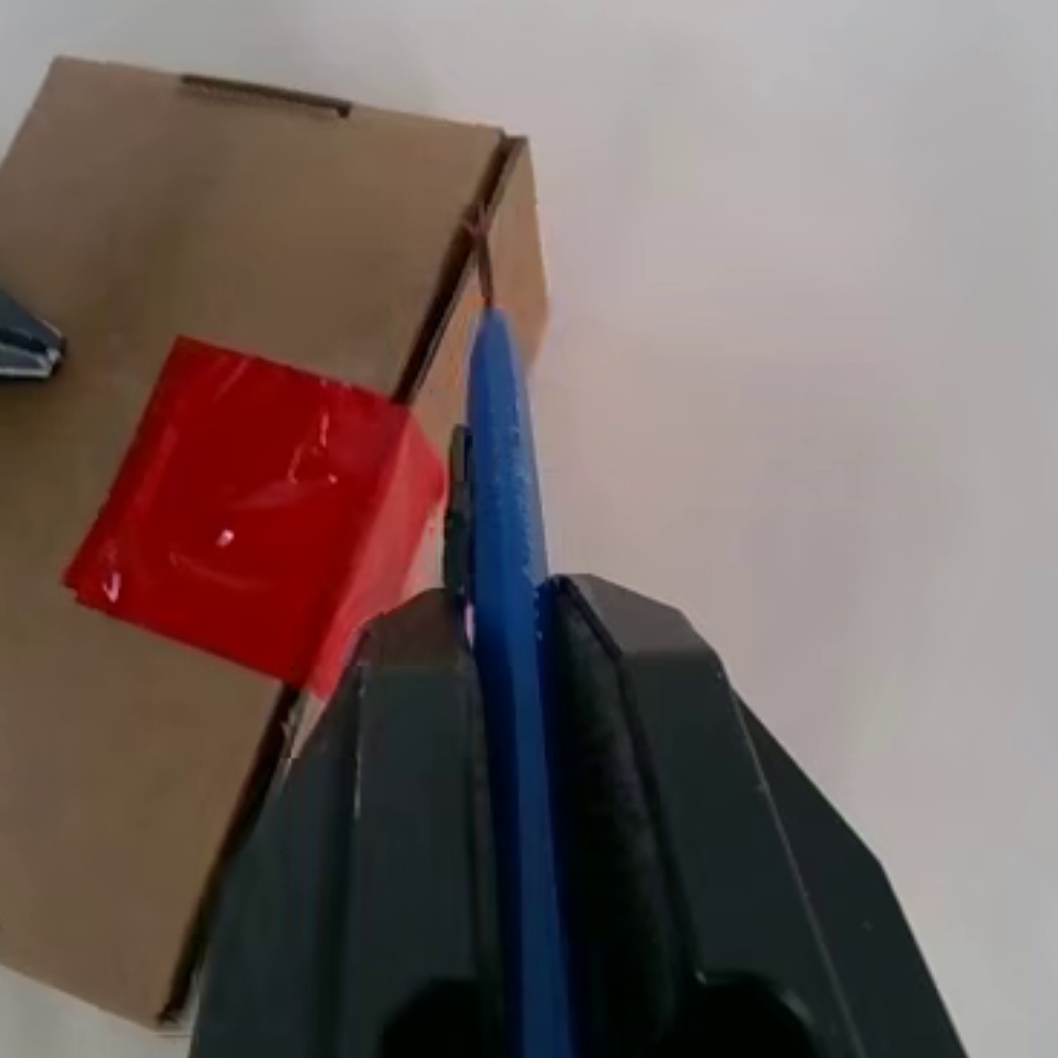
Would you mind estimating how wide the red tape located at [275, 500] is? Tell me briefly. To grasp the red tape located at [275, 500], the gripper must open about 0.045 m.
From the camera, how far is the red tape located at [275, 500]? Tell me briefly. The camera is separated from the red tape located at [275, 500] by 0.159 m.
